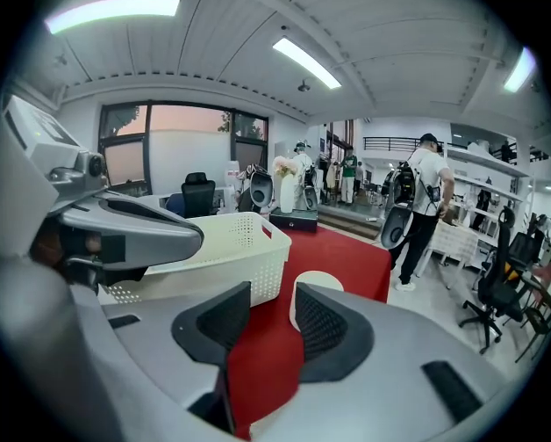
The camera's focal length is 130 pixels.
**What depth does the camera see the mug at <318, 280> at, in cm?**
The mug at <318, 280> sits about 21.2 centimeters away.

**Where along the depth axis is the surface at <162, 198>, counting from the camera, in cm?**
Approximately 195.4 centimeters.

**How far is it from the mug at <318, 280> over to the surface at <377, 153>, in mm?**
Roughly 6519 millimeters.

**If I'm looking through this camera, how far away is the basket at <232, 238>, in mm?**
That's 426 millimeters.

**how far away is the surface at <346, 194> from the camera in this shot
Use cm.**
Around 391.8 centimeters.

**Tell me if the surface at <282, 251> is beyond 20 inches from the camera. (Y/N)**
N

